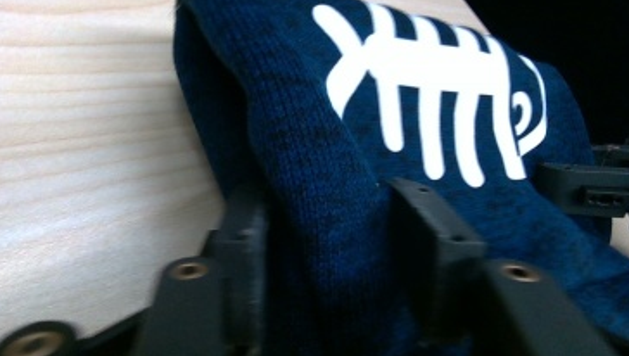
Which object, pixel (76, 234) or pixel (540, 83), has more distance to the camera? Reply in plain English.
Answer: I think pixel (540, 83).
For my depth test, please say which of pixel (543, 190) and pixel (95, 320) is the farther object. Reply in plain English.
Answer: Pixel (543, 190) is deeper.
From this vantage point, how far off is pixel (313, 320)? Reply in plain English.
Answer: Estimated at 8.1 cm.
Is pixel (398, 104) further away from the camera than pixel (550, 111)?
Answer: no
